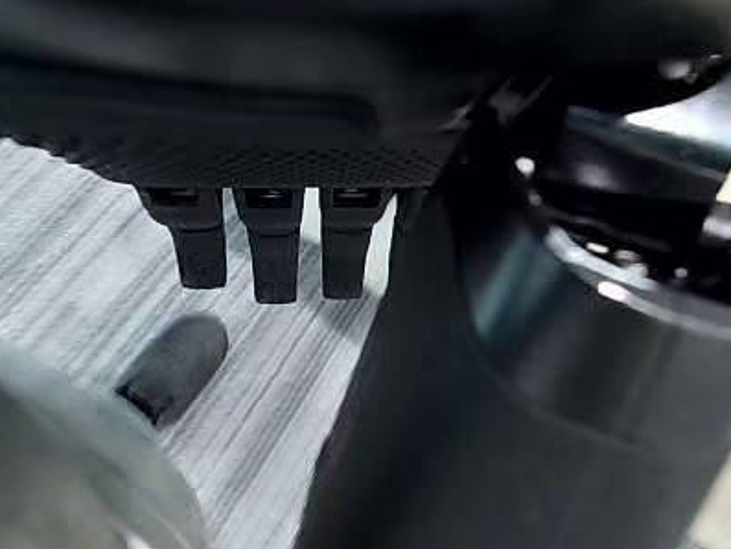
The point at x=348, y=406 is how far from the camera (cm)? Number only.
8
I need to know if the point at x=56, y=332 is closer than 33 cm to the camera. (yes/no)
No
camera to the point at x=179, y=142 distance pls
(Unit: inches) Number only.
3
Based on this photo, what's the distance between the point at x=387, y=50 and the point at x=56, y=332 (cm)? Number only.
59
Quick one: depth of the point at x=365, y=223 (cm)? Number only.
14
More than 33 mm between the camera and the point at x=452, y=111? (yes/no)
Yes
